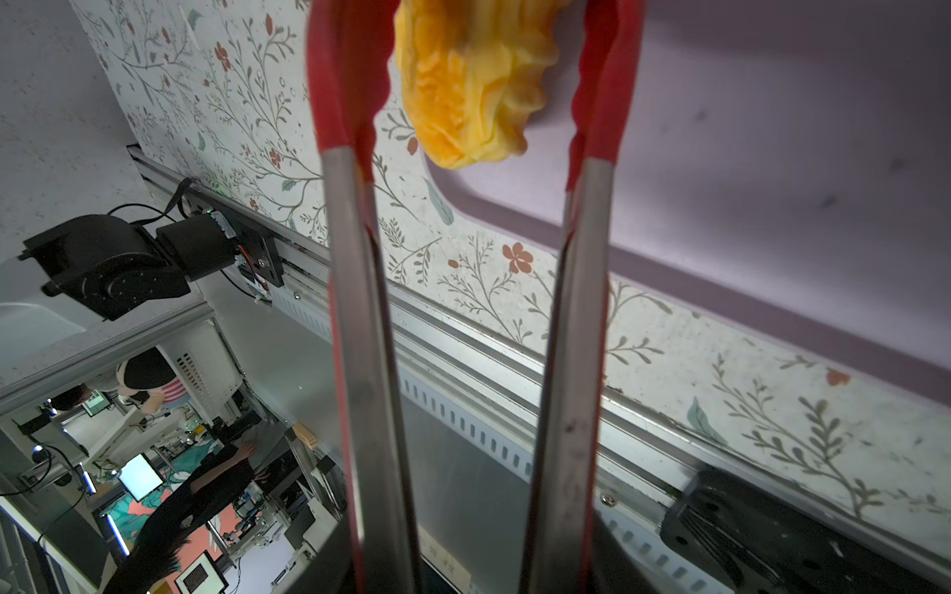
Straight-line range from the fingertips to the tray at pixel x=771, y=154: 13 centimetres.
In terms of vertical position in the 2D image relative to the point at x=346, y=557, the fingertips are further up.
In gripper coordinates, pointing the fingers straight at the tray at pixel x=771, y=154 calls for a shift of 10 centimetres to the right and 8 centimetres up.
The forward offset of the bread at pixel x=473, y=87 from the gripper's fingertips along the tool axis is 6 centimetres.
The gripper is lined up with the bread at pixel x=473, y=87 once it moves 0 centimetres to the right and 9 centimetres up.
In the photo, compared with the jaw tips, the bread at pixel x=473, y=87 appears higher.
